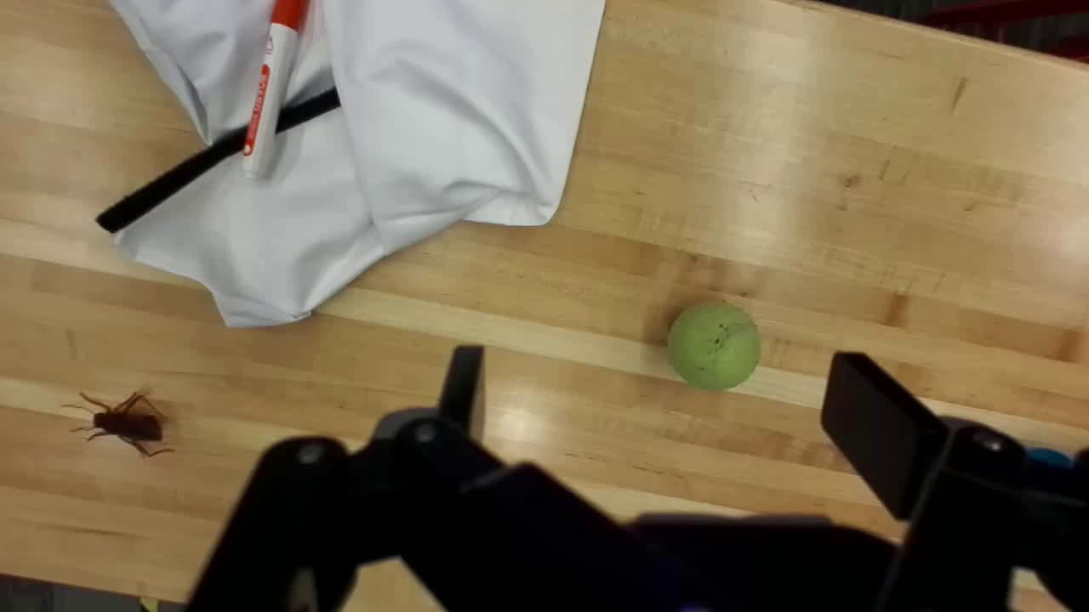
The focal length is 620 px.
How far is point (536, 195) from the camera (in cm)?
42.6
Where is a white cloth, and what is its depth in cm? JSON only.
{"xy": [459, 102], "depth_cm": 40.4}
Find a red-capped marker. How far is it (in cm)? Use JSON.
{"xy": [268, 98], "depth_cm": 40.1}
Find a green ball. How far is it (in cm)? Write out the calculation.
Location: (714, 345)
Opposite edges: (667, 345), (761, 345)
Size in the image = 761 - 667 = 94 px
Physical size ~ 6.5 cm
Distance = focal length * physical size / size in the image = 620 * 6.5 / 94 = 42.9 cm
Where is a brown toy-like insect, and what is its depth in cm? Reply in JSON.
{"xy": [128, 425], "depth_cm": 48.8}
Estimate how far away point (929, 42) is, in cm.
42.5
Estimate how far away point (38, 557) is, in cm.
54.1
